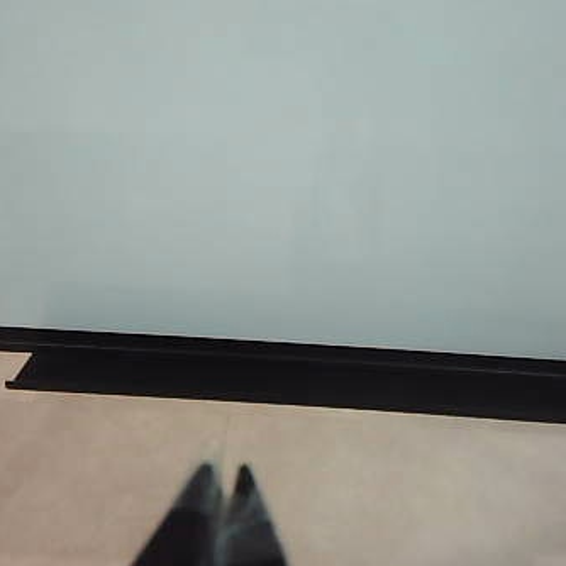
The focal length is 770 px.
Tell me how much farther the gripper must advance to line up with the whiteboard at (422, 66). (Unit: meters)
Approx. 0.364 m.
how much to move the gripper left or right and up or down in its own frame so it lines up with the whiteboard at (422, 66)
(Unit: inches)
You'd move 3.2 in right and 3.0 in down.
